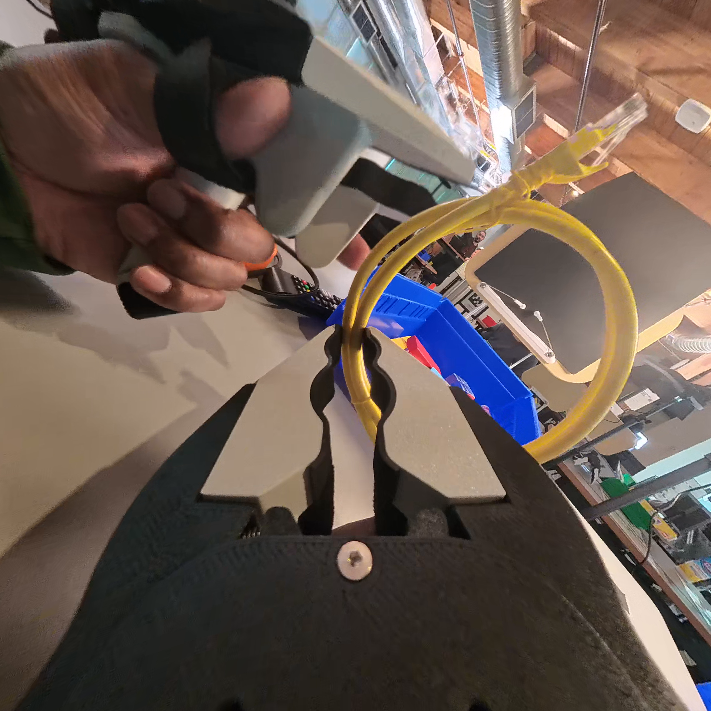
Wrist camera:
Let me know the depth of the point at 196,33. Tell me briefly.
The depth of the point at 196,33 is 94 mm.
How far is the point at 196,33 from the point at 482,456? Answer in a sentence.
The distance separating the point at 196,33 and the point at 482,456 is roughly 151 mm.
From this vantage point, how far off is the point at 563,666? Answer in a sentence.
The estimated depth of the point at 563,666 from the camera is 40 mm.
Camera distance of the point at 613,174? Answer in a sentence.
The distance between the camera and the point at 613,174 comes out to 4219 mm.
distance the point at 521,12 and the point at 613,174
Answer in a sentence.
A string stretched from the point at 521,12 to the point at 613,174 would measure 2502 mm.
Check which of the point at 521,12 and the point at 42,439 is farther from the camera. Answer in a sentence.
Of the point at 521,12 and the point at 42,439, the one with the larger depth is the point at 521,12.
